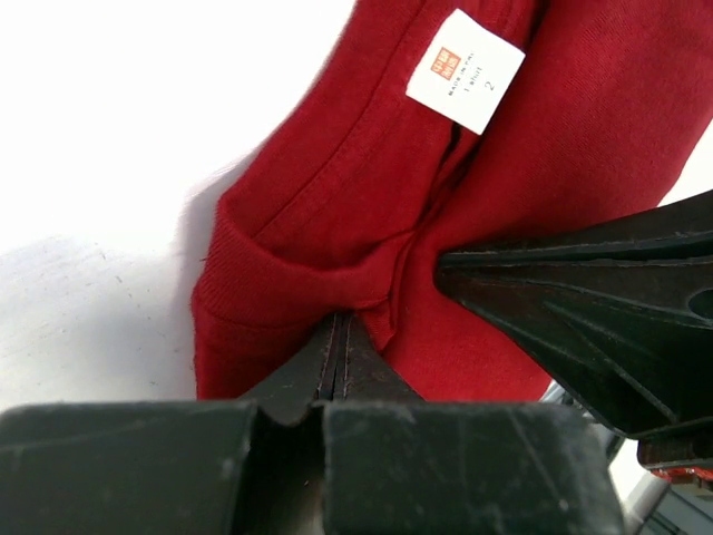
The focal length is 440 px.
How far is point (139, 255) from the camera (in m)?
0.10
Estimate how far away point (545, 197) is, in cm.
14.2
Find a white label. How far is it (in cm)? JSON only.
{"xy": [465, 70], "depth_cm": 12.1}
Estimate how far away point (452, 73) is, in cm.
12.1
